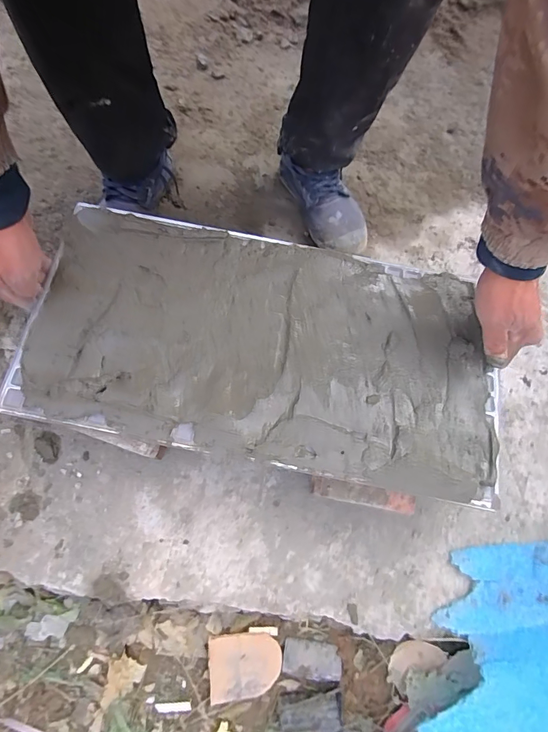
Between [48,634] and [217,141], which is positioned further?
[217,141]

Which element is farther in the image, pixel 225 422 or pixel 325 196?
pixel 325 196

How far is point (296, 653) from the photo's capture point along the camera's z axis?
1.860ft

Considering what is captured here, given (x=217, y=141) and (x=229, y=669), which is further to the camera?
(x=217, y=141)

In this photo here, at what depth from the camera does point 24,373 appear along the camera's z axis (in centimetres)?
45.2

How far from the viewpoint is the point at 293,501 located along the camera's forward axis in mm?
585

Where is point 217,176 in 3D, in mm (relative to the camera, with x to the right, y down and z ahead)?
(-112, -374, 764)

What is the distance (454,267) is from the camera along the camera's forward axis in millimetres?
714

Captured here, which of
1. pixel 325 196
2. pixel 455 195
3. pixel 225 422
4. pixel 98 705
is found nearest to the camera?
pixel 225 422

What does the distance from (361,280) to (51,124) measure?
728 mm

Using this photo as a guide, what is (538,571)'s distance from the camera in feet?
1.859

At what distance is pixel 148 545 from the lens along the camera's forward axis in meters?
0.555

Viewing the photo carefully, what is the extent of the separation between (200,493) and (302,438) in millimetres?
207

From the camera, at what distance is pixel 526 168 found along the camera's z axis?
0.311 meters

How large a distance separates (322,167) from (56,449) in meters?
0.600

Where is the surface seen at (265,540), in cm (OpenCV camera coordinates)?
(-1.2, 24.5, 56.6)

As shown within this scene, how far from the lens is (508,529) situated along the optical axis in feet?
1.930

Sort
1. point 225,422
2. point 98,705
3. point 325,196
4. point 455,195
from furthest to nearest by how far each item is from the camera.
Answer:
point 455,195
point 325,196
point 98,705
point 225,422

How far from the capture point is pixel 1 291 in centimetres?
43.2

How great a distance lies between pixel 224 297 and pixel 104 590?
1.378 feet

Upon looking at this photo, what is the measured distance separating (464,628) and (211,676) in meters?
0.343

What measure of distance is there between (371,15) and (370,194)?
1.189 feet

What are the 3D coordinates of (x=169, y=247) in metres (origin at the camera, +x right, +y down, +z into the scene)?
(-0.141, -0.160, 0.525)
